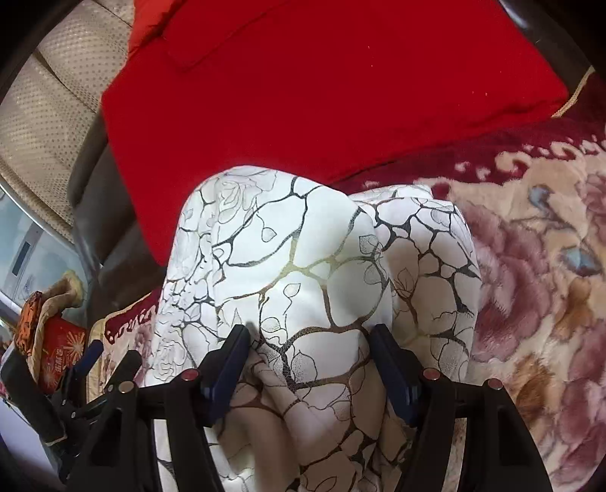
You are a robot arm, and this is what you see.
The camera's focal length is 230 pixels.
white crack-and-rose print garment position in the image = (x=295, y=272)
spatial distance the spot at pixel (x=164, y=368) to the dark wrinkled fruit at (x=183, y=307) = Not in the image.
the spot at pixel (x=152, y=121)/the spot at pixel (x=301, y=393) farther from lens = The spot at pixel (x=152, y=121).
